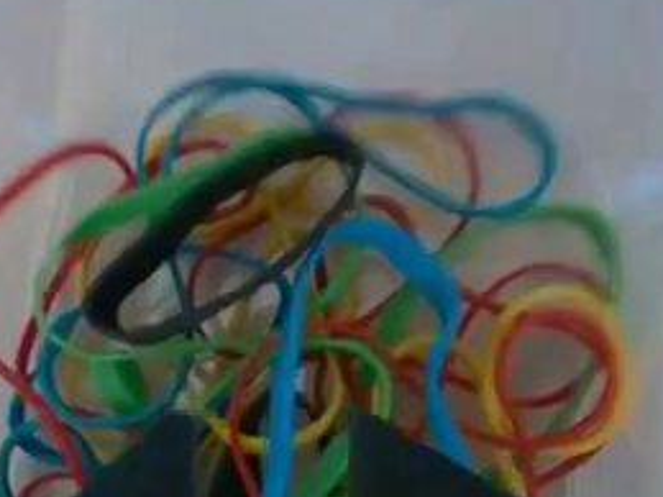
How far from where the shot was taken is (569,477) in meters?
0.174

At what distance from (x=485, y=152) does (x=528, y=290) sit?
0.030 metres

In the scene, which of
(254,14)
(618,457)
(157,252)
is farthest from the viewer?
(254,14)

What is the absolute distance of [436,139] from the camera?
0.605 feet

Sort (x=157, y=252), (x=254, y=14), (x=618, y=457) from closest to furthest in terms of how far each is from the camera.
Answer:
(x=157, y=252) → (x=618, y=457) → (x=254, y=14)

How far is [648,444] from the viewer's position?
17.5 cm

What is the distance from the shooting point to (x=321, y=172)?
17.4cm

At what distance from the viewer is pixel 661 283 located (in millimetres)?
180

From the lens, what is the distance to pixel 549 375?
0.555ft

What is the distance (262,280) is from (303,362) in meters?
0.017

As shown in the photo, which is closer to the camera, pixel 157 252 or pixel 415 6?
pixel 157 252

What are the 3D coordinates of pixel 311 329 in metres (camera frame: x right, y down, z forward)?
(-0.004, 0.015, 0.155)

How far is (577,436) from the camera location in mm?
161

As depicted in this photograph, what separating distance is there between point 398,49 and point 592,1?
41 mm

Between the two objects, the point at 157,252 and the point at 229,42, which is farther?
the point at 229,42

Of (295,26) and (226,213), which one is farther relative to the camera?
(295,26)

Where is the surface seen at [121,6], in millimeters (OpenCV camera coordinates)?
(-51, -58, 198)

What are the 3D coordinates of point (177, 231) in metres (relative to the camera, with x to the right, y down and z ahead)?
(-0.029, -0.003, 0.155)

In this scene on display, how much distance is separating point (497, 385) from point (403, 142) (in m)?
0.056

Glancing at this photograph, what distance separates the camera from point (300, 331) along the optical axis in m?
0.151

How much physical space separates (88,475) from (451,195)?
0.095 m

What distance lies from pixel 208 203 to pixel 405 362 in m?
0.047

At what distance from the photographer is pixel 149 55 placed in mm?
195
